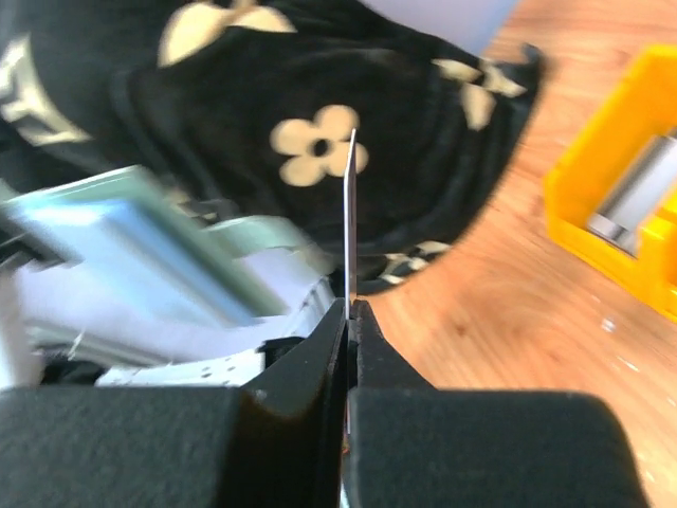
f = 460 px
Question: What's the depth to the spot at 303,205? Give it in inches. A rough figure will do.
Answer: Maybe 23 inches.

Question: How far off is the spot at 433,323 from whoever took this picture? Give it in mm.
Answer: It's about 566 millimetres away.

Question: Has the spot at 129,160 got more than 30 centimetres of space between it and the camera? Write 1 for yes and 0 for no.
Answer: 1

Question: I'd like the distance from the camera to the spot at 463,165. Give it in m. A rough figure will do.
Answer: Close to 0.56 metres.

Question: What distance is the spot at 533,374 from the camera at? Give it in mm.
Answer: About 417 millimetres.

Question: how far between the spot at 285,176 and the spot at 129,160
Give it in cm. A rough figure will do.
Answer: Approximately 18 centimetres.

